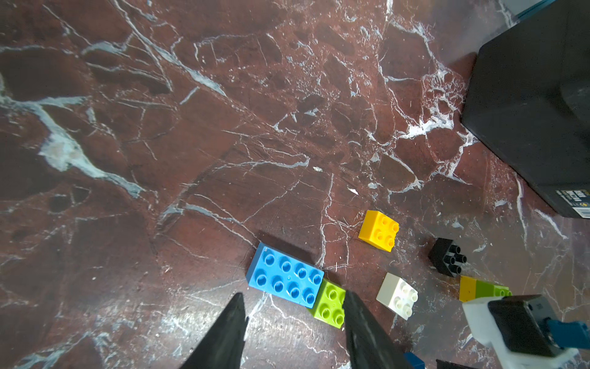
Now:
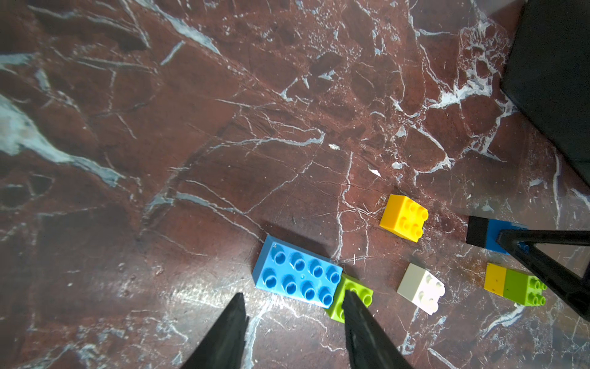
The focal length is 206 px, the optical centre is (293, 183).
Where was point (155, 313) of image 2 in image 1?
[161, 307]
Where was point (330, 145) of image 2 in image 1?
[314, 167]
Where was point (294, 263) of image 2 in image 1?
[282, 265]
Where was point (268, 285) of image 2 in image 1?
[259, 283]
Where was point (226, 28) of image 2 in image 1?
[232, 77]
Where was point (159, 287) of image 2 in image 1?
[166, 284]
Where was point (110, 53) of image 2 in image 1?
[142, 96]
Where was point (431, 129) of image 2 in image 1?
[401, 156]
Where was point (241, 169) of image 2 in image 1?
[239, 186]
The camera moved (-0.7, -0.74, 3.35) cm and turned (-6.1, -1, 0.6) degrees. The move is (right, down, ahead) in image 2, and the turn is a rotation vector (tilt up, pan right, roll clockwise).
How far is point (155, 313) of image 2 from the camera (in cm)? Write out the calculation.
Match in image 1: (161, 307)
Lens distortion: small, but non-square pixels can throw off triangulation
Depth by eye ≈ 13.8 cm
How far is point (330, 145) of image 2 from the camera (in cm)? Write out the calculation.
Match in image 1: (314, 167)
Lens distortion: small
Without the rotation = (314, 167) rotated by (6.1, 1, -0.6) degrees = (318, 144)
Parallax in x = 318 - 330 = -12 px
Pixels from centre = 318 - 293 = 25 px
Depth = (focal length × move right - pixels from centre × move ahead) / parallax = (206 × (-0.7) - 25 × 3.35) / (-12) = (-144.2 - 83.75) / (-12) = -227.95 / (-12) = 19.0 cm
